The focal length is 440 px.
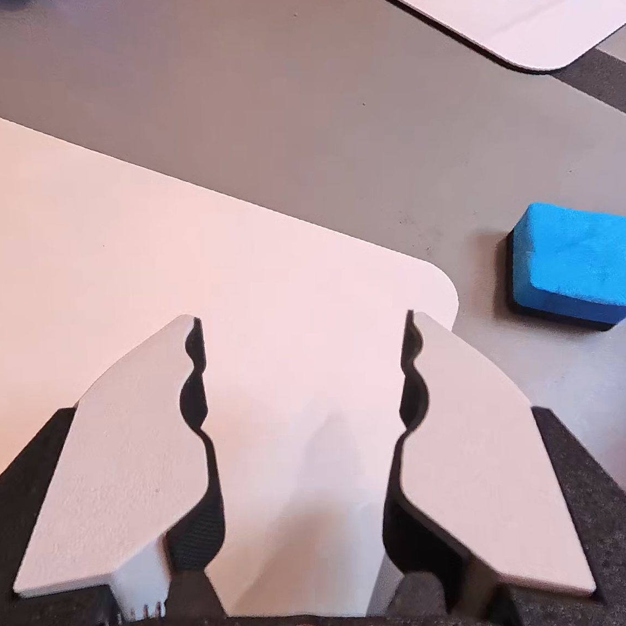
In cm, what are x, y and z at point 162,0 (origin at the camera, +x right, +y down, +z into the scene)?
(-10.6, -21.8, 32.8)

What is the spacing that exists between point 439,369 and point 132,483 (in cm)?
6.8

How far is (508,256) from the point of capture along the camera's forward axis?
8.73 inches

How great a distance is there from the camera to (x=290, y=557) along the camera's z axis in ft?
0.488

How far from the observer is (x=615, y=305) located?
0.608 ft

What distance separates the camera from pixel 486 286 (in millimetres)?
212

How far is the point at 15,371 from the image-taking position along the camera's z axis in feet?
0.594

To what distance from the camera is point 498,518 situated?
0.067 metres

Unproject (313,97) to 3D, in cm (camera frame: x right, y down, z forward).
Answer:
(0.0, -12.9, 27.9)

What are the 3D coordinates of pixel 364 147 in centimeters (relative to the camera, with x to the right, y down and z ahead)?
(2.9, -9.2, 25.8)

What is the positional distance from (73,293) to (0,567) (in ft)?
0.535

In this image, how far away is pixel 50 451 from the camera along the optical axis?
0.256 feet

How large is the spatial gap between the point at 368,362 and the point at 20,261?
170 mm

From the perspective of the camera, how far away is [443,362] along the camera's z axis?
0.104 metres

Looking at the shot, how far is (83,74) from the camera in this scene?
28.4 centimetres
